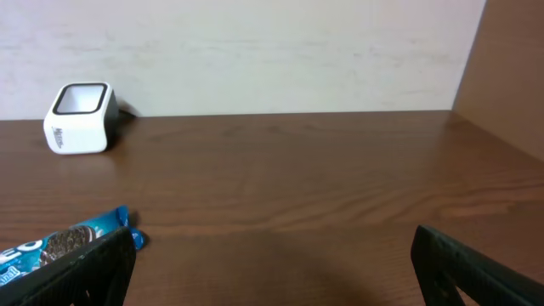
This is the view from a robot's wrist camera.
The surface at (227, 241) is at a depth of 306 millimeters.
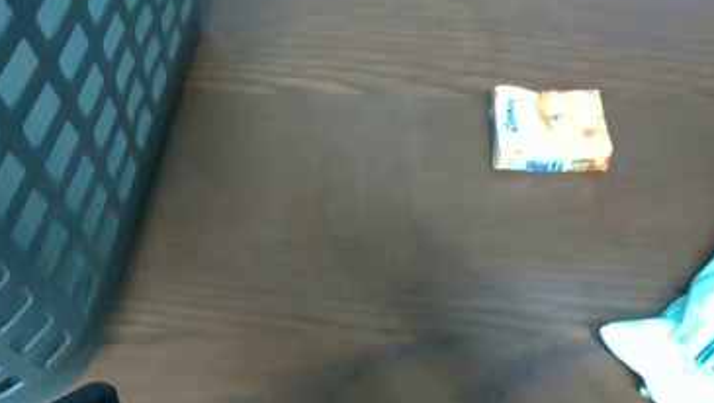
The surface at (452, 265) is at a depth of 371 millimeters.
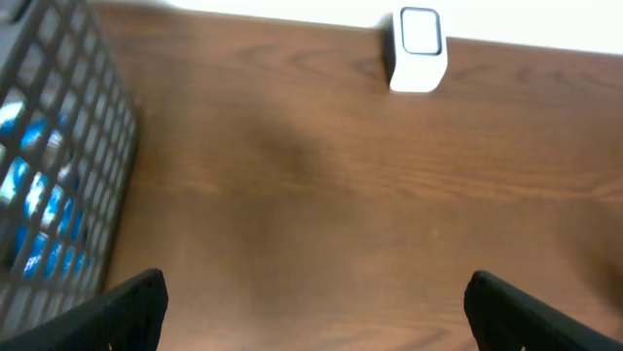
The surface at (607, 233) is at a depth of 502 millimeters.
